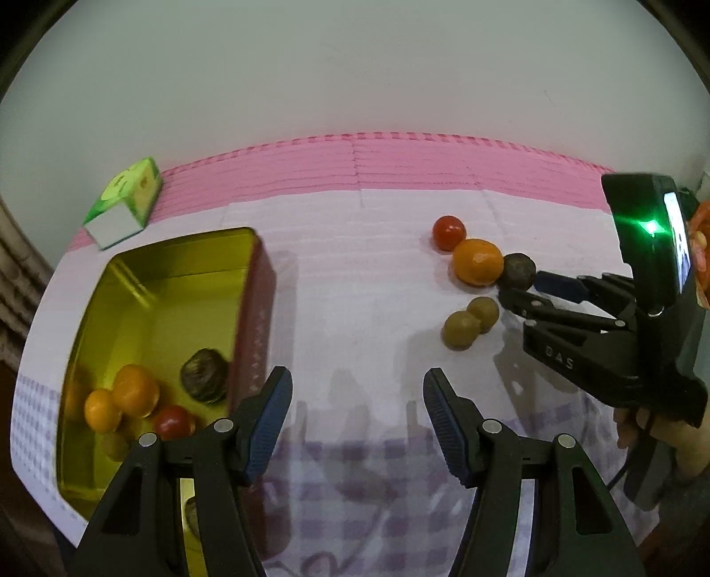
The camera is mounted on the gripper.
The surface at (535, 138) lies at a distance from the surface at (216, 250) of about 52 cm.
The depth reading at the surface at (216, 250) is 20 cm.
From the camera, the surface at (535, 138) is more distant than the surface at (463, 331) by 18 cm.
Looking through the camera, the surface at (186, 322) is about 20 cm away.
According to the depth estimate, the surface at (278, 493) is 13 cm from the camera.
